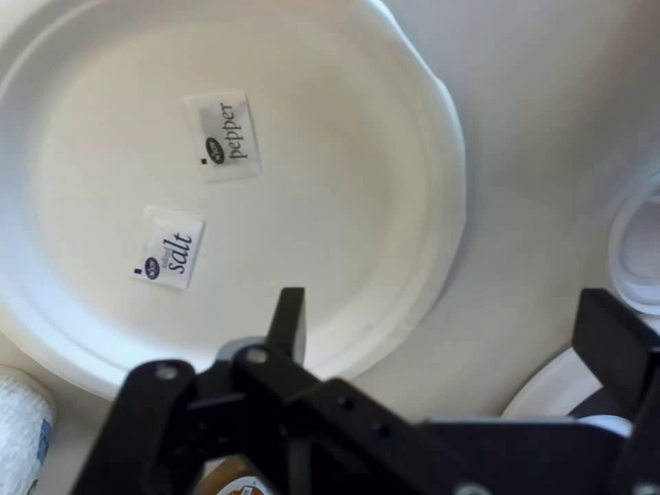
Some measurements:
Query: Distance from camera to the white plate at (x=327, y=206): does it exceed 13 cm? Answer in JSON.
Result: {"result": true}
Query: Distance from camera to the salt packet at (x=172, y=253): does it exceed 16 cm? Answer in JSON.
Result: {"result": true}
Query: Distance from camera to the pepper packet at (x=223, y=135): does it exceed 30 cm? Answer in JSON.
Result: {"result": false}
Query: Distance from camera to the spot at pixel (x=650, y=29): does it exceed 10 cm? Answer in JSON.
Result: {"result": true}
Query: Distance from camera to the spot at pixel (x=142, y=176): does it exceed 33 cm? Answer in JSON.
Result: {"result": false}
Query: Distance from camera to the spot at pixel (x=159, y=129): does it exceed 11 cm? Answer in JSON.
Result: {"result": true}
